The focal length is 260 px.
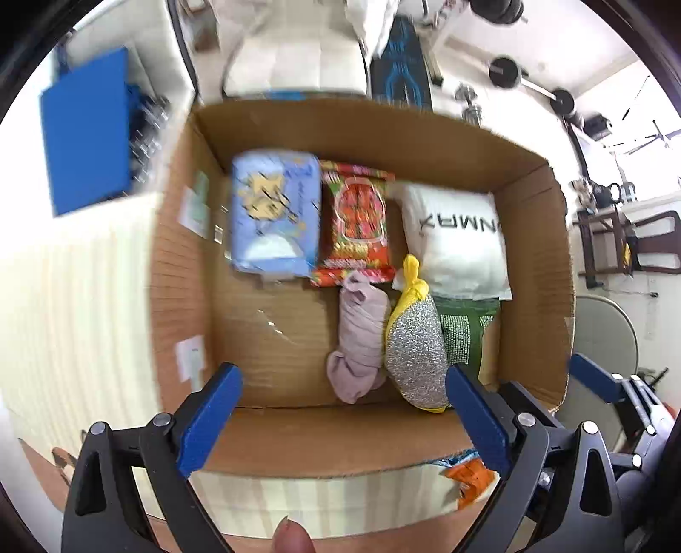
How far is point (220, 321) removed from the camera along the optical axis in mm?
228

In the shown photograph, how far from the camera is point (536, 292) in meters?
0.209

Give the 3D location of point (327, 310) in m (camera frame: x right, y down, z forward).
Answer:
(-0.014, 0.020, 0.245)

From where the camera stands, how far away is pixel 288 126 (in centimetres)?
19.0

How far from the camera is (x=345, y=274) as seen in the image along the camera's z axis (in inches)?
8.35

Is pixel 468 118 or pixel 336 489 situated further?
pixel 468 118

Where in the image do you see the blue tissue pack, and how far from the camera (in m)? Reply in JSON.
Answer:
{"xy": [275, 217], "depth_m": 0.199}

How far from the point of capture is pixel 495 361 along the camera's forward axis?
10.27 inches

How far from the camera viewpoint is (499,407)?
0.073 m

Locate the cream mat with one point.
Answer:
(77,306)

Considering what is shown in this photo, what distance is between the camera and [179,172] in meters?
0.158

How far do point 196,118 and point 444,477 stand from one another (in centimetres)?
48.9

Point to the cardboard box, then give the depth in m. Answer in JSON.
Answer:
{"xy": [532, 264], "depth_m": 0.214}

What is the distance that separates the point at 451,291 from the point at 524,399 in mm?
144

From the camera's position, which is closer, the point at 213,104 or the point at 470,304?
the point at 213,104

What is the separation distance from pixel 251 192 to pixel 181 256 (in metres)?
0.075

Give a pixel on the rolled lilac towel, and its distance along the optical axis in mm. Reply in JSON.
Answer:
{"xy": [360, 336], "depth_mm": 205}

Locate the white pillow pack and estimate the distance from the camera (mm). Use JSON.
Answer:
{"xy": [458, 238], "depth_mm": 207}

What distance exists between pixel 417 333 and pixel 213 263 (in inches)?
7.61

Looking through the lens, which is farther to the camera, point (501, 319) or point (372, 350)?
point (501, 319)

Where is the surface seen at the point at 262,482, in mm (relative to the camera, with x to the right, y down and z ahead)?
(-93, 227, 234)

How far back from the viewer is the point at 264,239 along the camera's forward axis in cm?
20.0

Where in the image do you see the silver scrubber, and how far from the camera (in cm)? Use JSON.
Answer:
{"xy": [415, 349], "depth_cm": 19.5}
